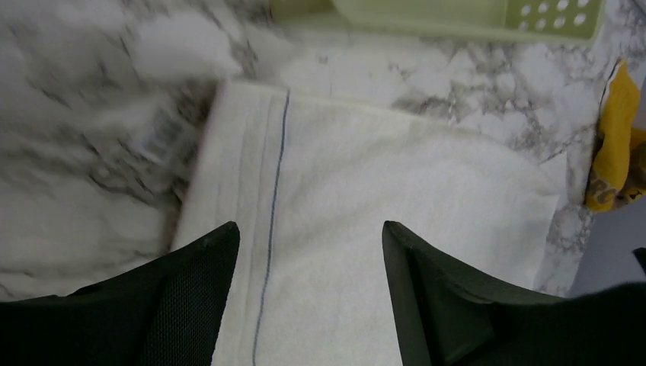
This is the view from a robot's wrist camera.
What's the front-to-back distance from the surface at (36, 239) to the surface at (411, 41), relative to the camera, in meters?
0.110
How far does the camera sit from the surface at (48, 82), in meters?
0.156
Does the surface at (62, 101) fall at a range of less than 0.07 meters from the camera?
no
